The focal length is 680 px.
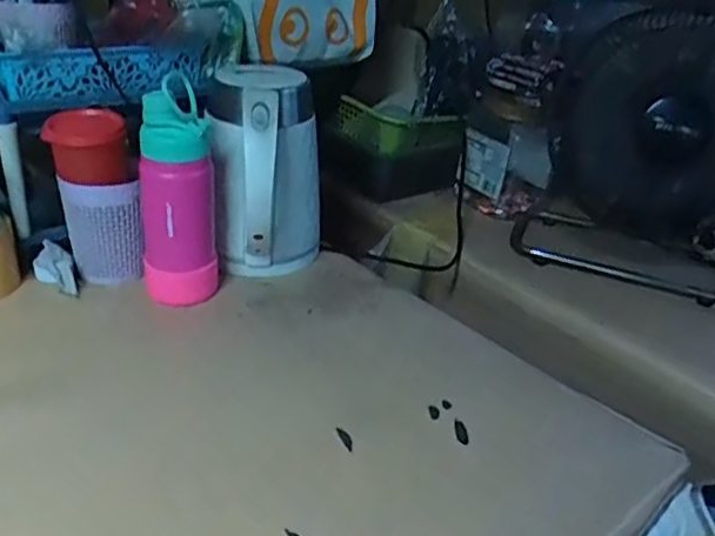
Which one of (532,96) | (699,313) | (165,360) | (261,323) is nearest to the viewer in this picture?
(165,360)

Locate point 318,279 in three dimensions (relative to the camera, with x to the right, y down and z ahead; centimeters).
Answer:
(-4.5, 1.3, 76.9)

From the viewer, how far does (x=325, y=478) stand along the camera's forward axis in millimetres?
516

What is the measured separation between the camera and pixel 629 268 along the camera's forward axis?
0.90 metres

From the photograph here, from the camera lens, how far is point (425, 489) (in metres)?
0.53

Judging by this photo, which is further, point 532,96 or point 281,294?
point 532,96

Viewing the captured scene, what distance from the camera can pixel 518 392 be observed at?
615 millimetres

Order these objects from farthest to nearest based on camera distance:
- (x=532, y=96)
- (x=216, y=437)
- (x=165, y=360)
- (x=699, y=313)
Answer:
1. (x=532, y=96)
2. (x=699, y=313)
3. (x=165, y=360)
4. (x=216, y=437)

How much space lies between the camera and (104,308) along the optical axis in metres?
0.69

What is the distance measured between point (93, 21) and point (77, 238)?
256 millimetres

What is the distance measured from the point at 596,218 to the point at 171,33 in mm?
606

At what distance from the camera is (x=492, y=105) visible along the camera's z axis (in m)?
0.98

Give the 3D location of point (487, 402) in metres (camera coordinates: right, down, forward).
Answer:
(0.113, 0.117, 0.593)

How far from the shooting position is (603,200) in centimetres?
90.4

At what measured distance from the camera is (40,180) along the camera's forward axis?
0.83m

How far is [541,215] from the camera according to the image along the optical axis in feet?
3.38

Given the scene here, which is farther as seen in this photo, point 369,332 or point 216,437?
point 369,332

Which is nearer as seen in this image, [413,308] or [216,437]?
[216,437]

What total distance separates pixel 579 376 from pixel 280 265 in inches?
14.49

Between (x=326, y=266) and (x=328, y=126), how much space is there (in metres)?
0.34

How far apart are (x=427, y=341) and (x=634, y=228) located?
414 millimetres

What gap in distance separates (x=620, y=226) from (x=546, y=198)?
0.381 feet

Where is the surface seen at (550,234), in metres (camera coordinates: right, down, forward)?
(0.297, -0.051, 1.053)
